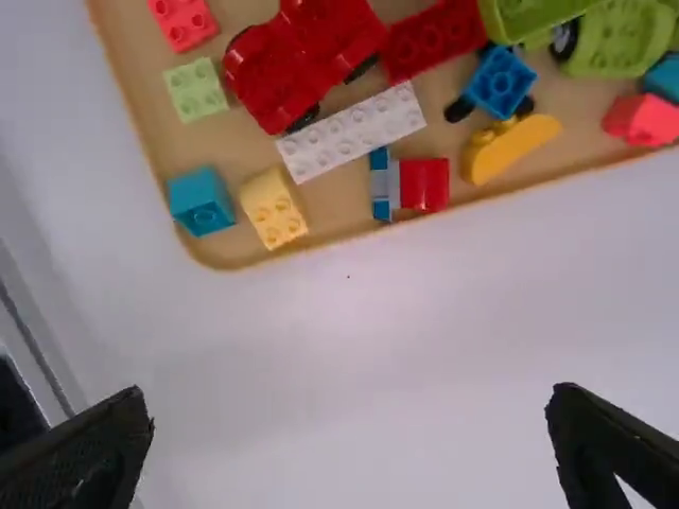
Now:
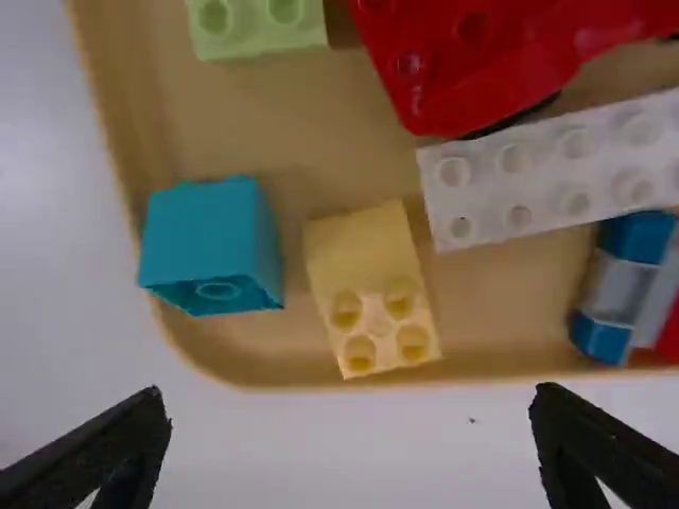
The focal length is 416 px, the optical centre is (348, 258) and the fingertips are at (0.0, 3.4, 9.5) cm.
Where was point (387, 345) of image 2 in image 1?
[282, 228]
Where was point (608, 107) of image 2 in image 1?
[347, 109]
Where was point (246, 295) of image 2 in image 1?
[218, 218]
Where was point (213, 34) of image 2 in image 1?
[186, 114]
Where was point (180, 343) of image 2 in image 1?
[193, 253]
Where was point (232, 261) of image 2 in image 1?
[209, 196]
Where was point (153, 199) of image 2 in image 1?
[169, 181]
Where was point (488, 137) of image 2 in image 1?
[300, 130]
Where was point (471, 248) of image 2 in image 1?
[310, 180]
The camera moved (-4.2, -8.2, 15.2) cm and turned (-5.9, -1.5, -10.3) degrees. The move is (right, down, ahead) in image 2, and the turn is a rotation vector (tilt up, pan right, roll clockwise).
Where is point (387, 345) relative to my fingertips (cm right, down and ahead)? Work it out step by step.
In image 1: (282, 228)
Lens distortion: small
Corrected for the turn = (282, 228) rotated by (5.9, 1.5, 10.3) degrees = (303, 174)
Disparity in y = 174 - 345 = -171 px
Pixels from centre = 174 - 258 = -84 px
Depth = (focal length * move down - pixels from centre * move ahead) / disparity = (416 * (-8.2) - (-84) * 15.2) / (-171) = (-3411.2 - (-1276.8)) / (-171) = -2134.4 / (-171) = 12.5 cm
Right of the camera = (x - centre x) * depth / focal length = (387 - 348) * 12.5 / 416 = 1.2 cm
Down from the camera = (y - centre y) * depth / focal length = (345 - 258) * 12.5 / 416 = 2.6 cm
From the fingertips = (right, down, depth) - fingertips = (1.2, 2.6, 12.5) - (0.0, 3.4, 9.5) = (1.2, -0.8, 3.0) cm
Between the fingers? no
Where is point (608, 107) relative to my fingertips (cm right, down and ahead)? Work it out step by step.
In image 1: (347, 109)
Lens distortion: small
Corrected for the turn = (347, 109) rotated by (5.9, 1.5, 10.3) degrees = (390, 62)
Disparity in x = 390 - 608 = -218 px
Pixels from centre = 390 - 348 = 42 px
Depth = (focal length * move right - pixels from centre * move ahead) / disparity = (416 * (-4.2) - 42 * 15.2) / (-218) = (-1747.2 - 638.4) / (-218) = -2385.6 / (-218) = 10.9 cm
Right of the camera ~ 6.9 cm
Down from the camera ~ -4.1 cm
From the fingertips = (right, down, depth) - fingertips = (6.9, -4.1, 10.9) - (0.0, 3.4, 9.5) = (6.9, -7.5, 1.4) cm
Between the fingers? no
